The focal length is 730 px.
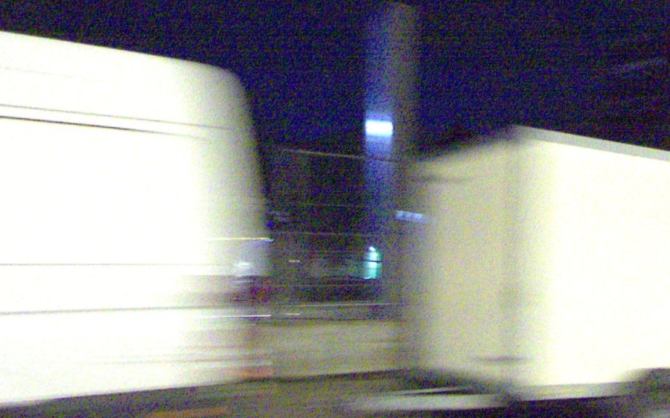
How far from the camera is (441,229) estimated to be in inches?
246

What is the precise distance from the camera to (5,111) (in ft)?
12.3

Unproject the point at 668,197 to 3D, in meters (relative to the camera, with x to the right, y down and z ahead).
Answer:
(2.74, -0.09, 5.89)

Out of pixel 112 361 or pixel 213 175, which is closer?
pixel 112 361

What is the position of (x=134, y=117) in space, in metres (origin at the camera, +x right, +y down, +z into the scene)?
(-1.08, -0.47, 4.07)

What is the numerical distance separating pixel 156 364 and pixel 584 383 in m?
3.23

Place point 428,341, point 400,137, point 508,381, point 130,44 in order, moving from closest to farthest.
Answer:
point 130,44
point 508,381
point 428,341
point 400,137

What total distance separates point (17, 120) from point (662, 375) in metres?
4.76

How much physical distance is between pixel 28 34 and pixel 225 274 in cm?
156

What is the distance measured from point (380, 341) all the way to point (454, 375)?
122 inches

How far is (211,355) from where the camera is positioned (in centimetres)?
403

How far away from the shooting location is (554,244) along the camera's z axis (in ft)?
17.6

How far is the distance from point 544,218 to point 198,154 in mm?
2594

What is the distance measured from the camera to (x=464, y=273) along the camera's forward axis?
19.4ft

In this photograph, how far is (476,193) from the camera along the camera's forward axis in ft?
19.1

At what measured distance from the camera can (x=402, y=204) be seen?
1163cm

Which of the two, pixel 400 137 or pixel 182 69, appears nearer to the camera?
pixel 182 69

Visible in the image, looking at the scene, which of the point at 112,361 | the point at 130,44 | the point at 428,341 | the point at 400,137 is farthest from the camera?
the point at 400,137

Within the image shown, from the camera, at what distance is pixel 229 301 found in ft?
13.5

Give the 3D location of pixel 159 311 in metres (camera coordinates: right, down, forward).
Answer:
(-0.93, 0.53, 3.91)

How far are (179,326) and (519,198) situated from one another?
2743 mm

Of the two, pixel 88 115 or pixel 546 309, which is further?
pixel 546 309

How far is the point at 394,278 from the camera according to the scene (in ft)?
38.1
